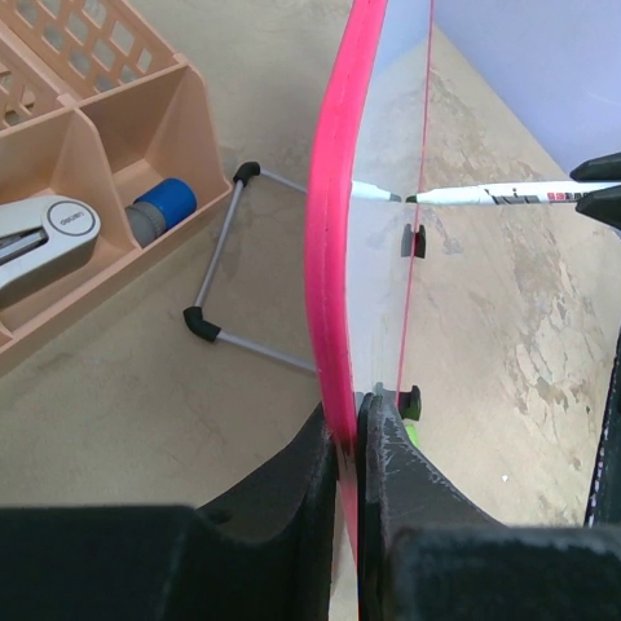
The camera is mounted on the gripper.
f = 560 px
hand lined up w/ the white marker located at [547, 190] to within 5 centimetres? True or false?
False

find the forward offset of the stapler located at [25, 239] from the fingertips along the tool axis
No need to be exact.
About 12 centimetres, forward only.

Side offset from my fingertips to the stapler located at [25, 239]? No need to be exact.
Approximately 16 centimetres to the left.

What's the forward offset of the white marker located at [547, 190] from the fingertips along the tool axis? No need to be exact.
Roughly 14 centimetres.

